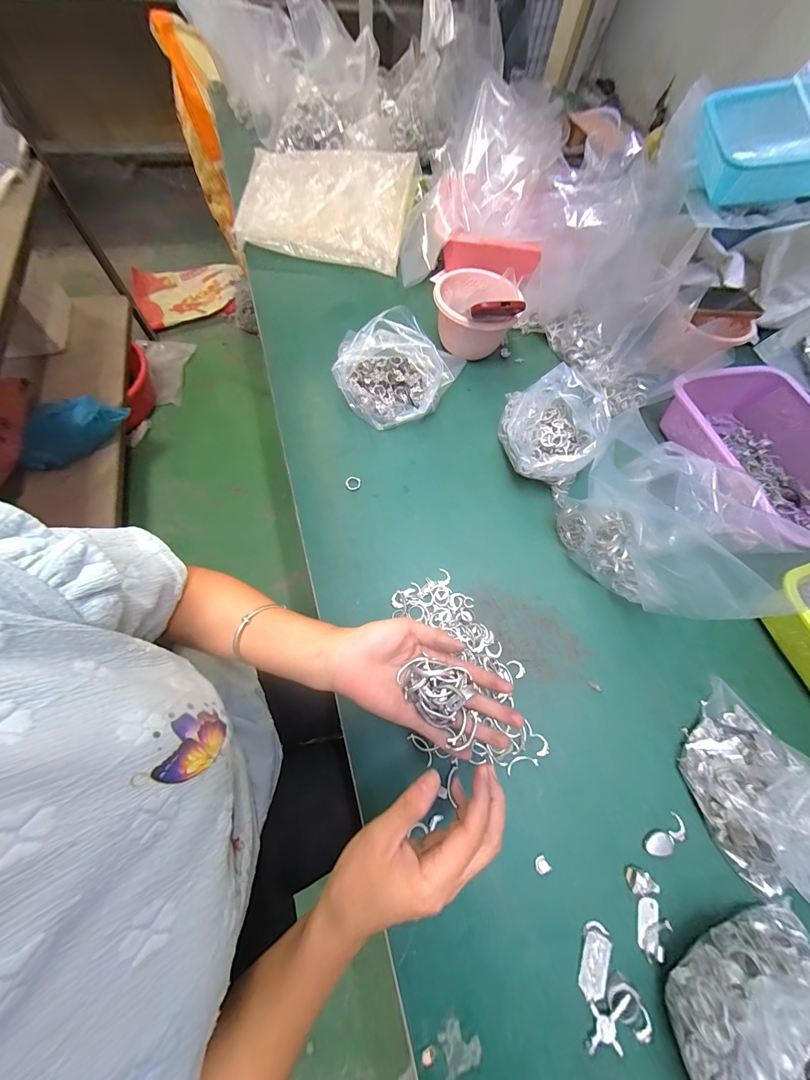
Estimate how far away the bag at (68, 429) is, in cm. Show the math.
Edges: (23, 437), (126, 419)
True size ~ 30.3 cm
Apparent size = sqrt((126 - 23)**2 + (437 - 419)**2) = 105 px
Focal length ~ 340 px
Depth = focal length * true size / apparent size = 340 * 30.3 / 105 = 98.1 cm
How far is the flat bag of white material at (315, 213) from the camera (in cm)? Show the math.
Edges: (236, 213), (409, 213)
True size ~ 35.1 cm
Apparent size = 409 - 236 = 173 px
Depth = focal length * true size / apparent size = 340 * 35.1 / 173 = 69.0 cm
